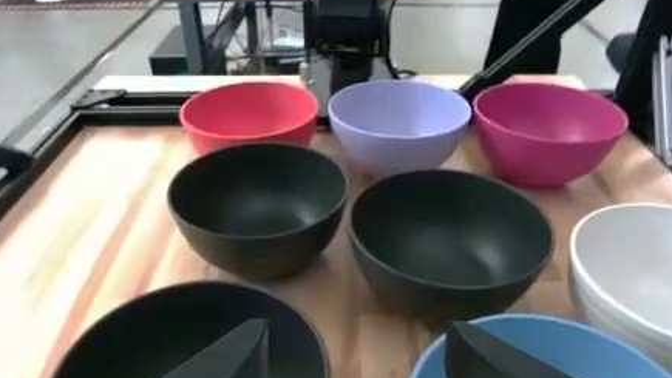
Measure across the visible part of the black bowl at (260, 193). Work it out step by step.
Physical size ≈ 14.3 cm
Edges: (172, 211), (342, 211)
Apparent size = 342 - 172 = 170 px
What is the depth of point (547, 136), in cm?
59.0
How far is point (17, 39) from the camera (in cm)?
402.5
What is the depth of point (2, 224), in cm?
51.2
